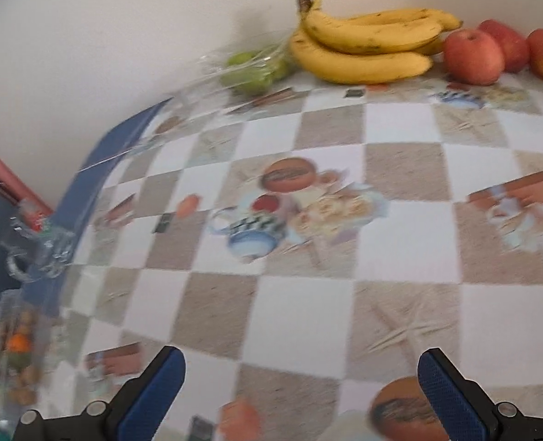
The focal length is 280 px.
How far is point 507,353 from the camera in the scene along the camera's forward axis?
101 millimetres

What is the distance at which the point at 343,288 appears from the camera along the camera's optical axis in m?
0.16

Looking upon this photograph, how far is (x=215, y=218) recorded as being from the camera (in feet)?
0.80

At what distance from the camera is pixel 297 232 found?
202 mm

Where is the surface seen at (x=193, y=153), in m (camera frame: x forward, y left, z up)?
(0.323, 0.094, 0.082)

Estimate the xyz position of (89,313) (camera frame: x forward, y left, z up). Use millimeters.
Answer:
(253, 205, -92)

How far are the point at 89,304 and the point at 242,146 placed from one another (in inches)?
9.56

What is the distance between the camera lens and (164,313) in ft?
0.69

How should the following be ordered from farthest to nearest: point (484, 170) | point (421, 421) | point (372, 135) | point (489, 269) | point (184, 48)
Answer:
point (184, 48) → point (372, 135) → point (484, 170) → point (489, 269) → point (421, 421)

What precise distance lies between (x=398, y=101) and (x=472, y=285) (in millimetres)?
194

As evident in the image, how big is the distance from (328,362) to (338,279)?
5.2 cm

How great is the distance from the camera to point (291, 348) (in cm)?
15.5

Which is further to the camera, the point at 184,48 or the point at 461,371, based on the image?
the point at 184,48

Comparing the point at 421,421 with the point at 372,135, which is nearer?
the point at 421,421

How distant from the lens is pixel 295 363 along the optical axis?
149 millimetres

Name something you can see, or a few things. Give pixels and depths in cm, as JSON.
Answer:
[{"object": "bare checkered tablecloth", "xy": [294, 310], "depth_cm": 16.9}]

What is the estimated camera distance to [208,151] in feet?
1.02

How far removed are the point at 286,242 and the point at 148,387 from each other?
144mm
